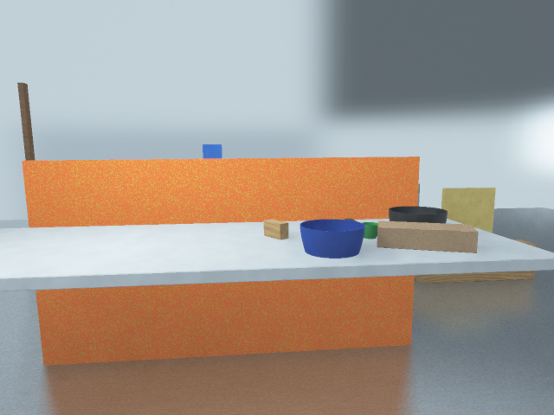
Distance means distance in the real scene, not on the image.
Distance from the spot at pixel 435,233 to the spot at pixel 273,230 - 0.449 m
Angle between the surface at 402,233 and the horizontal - 90°
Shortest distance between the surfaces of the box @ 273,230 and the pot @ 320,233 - 0.099 m
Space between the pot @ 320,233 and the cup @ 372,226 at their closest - 0.095 m
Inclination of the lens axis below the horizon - 8°
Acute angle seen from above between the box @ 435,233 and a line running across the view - 16°
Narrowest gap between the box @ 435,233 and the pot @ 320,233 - 0.047 m
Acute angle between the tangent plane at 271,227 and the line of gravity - 1°
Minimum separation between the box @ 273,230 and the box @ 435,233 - 0.256 m
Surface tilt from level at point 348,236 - 83°
